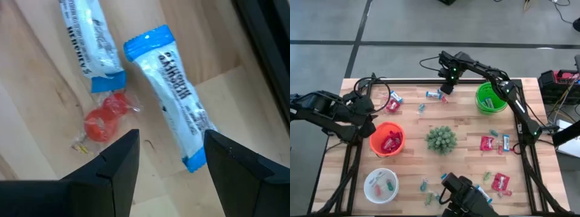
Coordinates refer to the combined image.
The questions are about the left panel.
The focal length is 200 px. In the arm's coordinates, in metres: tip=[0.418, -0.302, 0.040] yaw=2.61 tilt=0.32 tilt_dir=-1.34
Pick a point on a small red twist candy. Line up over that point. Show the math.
Small red twist candy: at (102, 123)
Going straight down, the gripper lands at: (181, 133)
Offset right in the picture ≈ -0.061 m
Offset up in the picture ≈ 0.000 m
Picture right, in the arm's axes = (cos(yaw), sin(yaw)) = (cos(2.61), sin(2.61)) = (-0.862, 0.507)
Picture up, in the arm's axes = (-sin(yaw), cos(yaw)) = (-0.507, -0.862)
Move = offset right × picture right + offset up × picture up = -0.061 × (-0.862, 0.507) + 0.000 × (-0.507, -0.862) = (0.053, -0.031) m
Target = tip + move = (0.418, -0.302) + (0.053, -0.031) = (0.471, -0.333) m
Distance to move = √(0.053² + (-0.031)²) = 0.061 m
Lined up before moving (within 0.02 m)? 0.061 ≥ 0.02, so no
